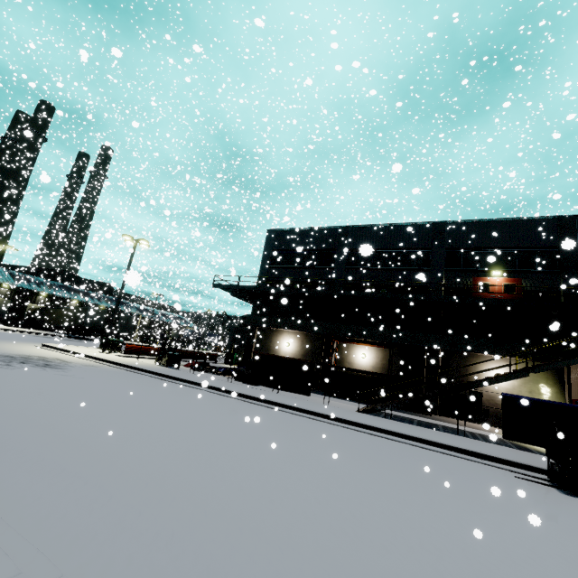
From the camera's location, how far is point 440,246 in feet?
76.7

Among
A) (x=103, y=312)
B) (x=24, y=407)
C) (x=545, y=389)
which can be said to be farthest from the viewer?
(x=103, y=312)

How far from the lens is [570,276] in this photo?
1944 cm

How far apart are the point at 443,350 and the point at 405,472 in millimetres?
16164

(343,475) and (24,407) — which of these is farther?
(24,407)

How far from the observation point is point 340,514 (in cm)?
496

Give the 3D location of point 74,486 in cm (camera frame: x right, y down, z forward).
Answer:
(-332, 305, 447)

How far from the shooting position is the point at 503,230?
22.0 metres

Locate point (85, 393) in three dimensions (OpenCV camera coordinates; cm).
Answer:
(-738, 378, 1048)

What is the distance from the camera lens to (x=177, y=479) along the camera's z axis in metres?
5.24

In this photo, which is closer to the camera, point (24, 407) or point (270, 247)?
point (24, 407)

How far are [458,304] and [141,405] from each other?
20.2 m

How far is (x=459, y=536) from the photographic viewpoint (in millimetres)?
4867

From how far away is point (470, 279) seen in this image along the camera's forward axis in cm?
2202

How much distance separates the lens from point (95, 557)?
3.16m

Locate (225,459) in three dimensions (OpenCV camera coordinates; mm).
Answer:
(-1440, 3850, 6535)

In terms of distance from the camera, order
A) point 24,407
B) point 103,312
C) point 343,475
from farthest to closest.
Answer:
1. point 103,312
2. point 24,407
3. point 343,475

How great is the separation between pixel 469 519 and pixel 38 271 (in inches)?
2419

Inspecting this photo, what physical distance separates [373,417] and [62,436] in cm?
1222

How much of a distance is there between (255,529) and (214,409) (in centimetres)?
767

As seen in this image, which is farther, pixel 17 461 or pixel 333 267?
pixel 333 267

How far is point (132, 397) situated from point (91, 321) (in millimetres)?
36106

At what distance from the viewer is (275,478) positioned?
235 inches
